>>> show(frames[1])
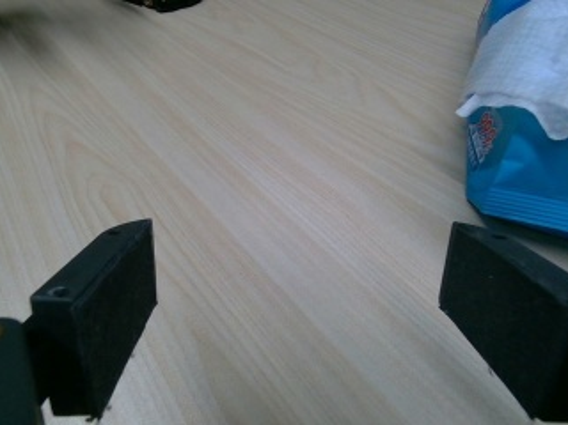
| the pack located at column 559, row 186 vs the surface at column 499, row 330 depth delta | 3.0 in. |
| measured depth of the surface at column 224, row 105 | 10.0 in. |
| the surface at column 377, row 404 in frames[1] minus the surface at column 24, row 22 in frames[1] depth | -8.4 in. |
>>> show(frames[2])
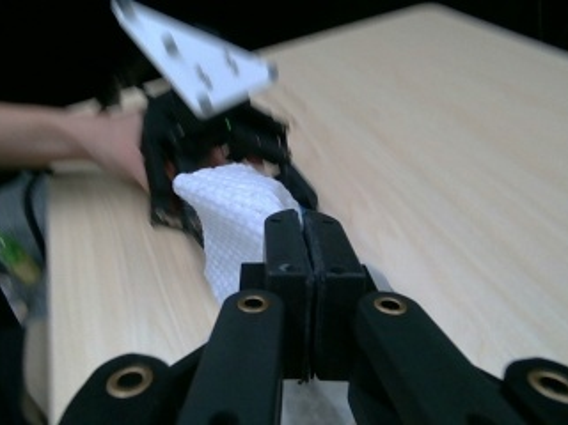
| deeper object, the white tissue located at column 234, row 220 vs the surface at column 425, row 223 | The surface at column 425, row 223. |
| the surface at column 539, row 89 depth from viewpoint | 17.1 in. |
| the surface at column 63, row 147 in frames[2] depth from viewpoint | 12.4 in. |
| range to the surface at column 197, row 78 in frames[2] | 8.3 in. |
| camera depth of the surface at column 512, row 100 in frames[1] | 5.9 in. |
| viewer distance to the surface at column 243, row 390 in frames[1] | 5.3 in. |
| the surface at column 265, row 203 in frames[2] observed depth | 4.9 in. |
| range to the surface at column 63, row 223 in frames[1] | 7.3 in. |
